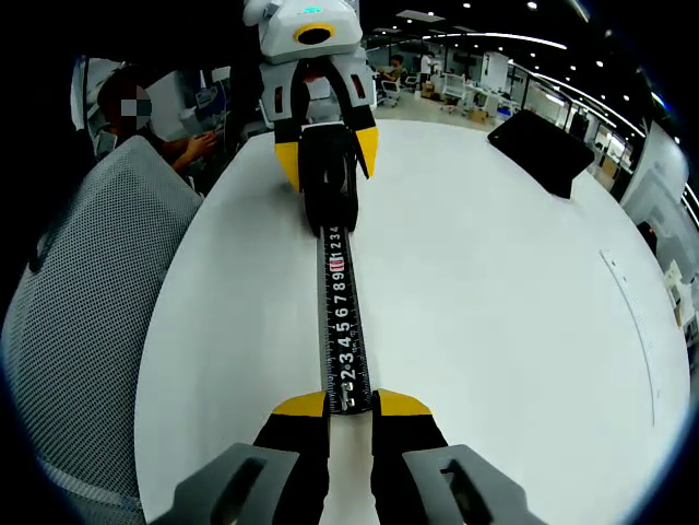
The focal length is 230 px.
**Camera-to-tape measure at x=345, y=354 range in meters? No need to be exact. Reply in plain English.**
It's about 0.13 meters away.

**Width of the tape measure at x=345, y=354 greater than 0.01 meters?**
yes

